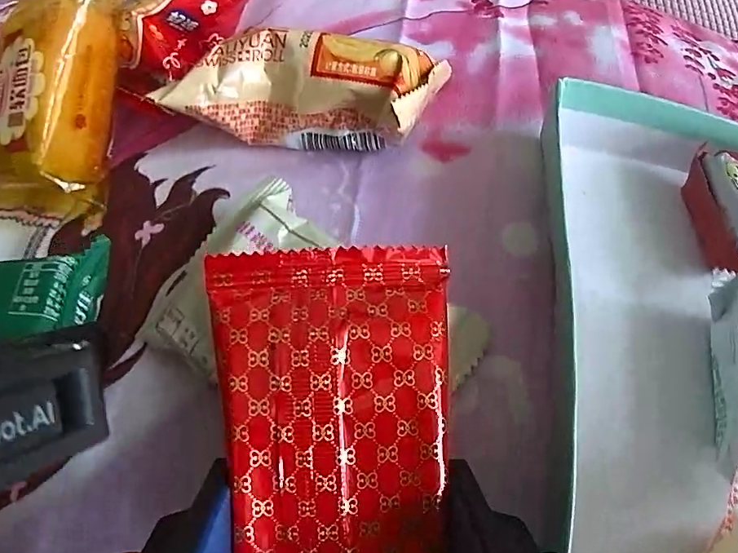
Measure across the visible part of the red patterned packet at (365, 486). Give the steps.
Real size: about 4.6 cm
Edge pixels: (231, 493), (447, 483)
Size in the image = sqrt((447 - 231)^2 + (493 - 483)^2) = 216 px
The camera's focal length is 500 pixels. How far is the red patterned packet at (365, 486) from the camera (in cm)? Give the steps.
Distance = focal length * real size / size in the image = 500 * 4.6 / 216 = 10.6 cm
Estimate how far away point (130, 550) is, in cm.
12.6
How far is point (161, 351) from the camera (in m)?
0.150
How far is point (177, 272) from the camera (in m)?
0.160
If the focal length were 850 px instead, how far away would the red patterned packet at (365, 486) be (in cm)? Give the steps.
Distance = focal length * real size / size in the image = 850 * 4.6 / 216 = 18.1 cm
